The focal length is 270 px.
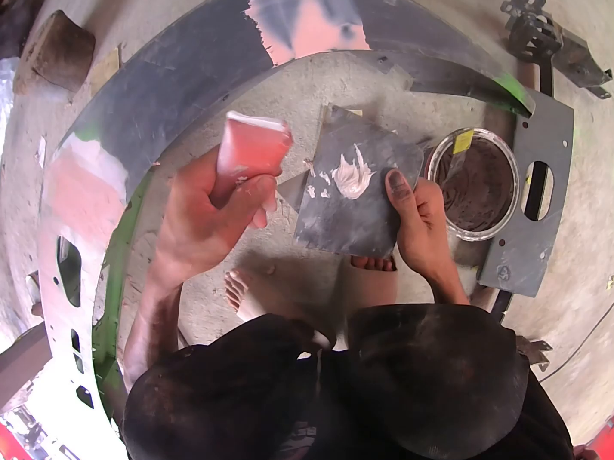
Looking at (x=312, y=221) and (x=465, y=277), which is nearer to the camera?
(x=312, y=221)

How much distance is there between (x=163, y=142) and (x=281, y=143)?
18.7cm

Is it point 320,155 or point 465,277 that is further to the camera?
point 465,277

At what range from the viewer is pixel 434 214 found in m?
0.220

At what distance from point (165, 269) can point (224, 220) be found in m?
0.067

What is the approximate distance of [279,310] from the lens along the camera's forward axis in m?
0.562

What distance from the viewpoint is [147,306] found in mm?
215

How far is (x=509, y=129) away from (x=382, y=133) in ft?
1.525

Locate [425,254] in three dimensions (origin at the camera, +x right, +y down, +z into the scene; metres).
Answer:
(0.108, 0.023, 0.225)

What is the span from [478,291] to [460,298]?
15.31 inches

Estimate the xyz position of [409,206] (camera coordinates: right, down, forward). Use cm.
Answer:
(8.7, -2.1, 21.4)

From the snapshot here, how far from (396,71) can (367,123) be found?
0.372 meters

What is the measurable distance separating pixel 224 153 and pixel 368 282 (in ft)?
1.450

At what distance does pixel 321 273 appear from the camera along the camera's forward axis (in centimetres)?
57.7

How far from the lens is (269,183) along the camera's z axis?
0.681ft

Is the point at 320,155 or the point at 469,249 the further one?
the point at 469,249

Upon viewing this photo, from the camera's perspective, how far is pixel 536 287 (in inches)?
16.10

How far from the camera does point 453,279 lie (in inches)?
9.84

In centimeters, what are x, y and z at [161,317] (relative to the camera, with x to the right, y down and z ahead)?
(-15.2, 9.0, 23.5)

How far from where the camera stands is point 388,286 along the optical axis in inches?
21.17

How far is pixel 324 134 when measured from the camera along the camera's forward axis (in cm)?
23.6
